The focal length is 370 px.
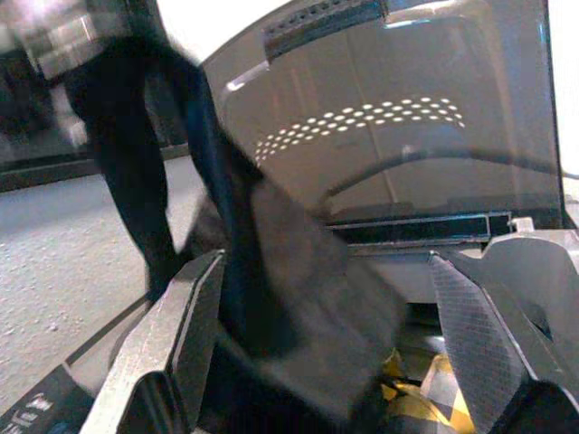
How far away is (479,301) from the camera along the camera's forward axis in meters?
0.084

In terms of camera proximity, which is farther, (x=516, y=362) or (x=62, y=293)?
(x=62, y=293)

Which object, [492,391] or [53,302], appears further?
[53,302]

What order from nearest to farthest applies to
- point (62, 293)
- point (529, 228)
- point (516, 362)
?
point (516, 362) < point (529, 228) < point (62, 293)

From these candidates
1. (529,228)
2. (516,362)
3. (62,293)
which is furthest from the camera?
(62,293)

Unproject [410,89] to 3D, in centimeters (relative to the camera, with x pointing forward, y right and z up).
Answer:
(40.6, 13.4, 13.4)

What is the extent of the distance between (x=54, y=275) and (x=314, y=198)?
1.266 ft

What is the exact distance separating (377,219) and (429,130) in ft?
0.388

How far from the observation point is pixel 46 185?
52.5 cm

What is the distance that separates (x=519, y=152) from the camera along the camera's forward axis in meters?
0.361

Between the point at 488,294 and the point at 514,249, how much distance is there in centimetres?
26.8

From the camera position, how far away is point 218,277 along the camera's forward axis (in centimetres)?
10.1

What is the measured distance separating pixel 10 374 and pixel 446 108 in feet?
2.021

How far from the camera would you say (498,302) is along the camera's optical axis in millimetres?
81

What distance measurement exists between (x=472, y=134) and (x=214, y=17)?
53.3 cm

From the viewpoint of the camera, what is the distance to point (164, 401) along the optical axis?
0.070m

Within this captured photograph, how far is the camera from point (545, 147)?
349 mm

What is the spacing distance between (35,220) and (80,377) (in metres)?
0.250

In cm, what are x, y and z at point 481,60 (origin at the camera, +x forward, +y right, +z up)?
(36.6, 19.3, 15.1)

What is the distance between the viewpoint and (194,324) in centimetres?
8.3

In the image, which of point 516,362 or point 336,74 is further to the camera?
point 336,74

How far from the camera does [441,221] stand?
0.404 metres

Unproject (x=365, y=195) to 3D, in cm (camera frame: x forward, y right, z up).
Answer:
(46.1, 9.5, 1.9)
